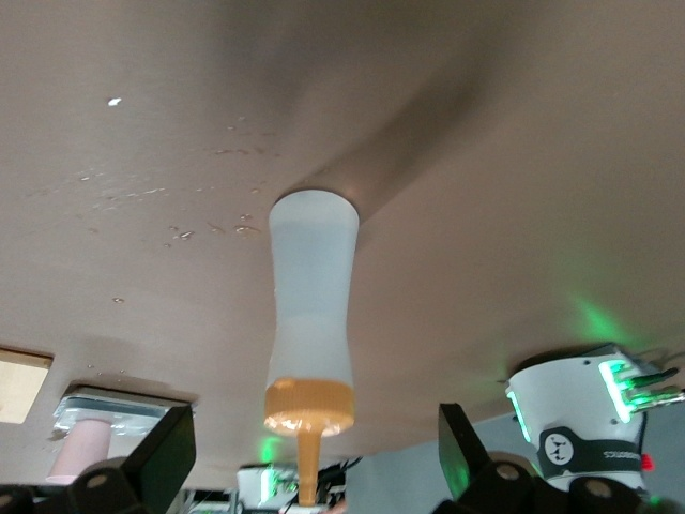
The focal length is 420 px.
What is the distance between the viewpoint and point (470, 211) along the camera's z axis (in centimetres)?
33.2

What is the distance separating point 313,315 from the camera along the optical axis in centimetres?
25.4

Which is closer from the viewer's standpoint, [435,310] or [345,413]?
[345,413]

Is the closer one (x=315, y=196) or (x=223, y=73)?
(x=223, y=73)

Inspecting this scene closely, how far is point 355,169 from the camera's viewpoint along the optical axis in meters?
0.292

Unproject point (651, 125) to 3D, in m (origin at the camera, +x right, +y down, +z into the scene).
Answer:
(0.199, -0.086, 0.266)

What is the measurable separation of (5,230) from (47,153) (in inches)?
4.44

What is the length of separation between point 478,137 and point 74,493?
26.8 centimetres

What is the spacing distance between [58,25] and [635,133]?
0.344 m

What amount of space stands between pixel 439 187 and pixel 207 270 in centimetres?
22.6

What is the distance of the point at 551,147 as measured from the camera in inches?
10.96

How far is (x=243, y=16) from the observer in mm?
206

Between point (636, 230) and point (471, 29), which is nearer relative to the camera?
point (471, 29)

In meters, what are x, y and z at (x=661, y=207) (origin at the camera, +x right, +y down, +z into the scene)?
(0.257, -0.042, 0.332)

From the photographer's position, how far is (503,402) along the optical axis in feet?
2.572

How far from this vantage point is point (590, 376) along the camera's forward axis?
0.552 m

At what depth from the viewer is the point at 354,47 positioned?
22.0cm

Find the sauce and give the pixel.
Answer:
[309,344]
